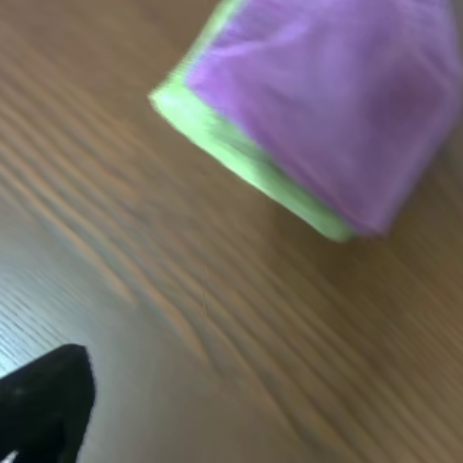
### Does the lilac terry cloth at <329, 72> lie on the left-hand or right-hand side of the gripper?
right

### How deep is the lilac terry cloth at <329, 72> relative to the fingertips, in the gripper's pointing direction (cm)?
21.3

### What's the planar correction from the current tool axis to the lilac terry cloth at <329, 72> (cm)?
right by 2.0, up by 2.1

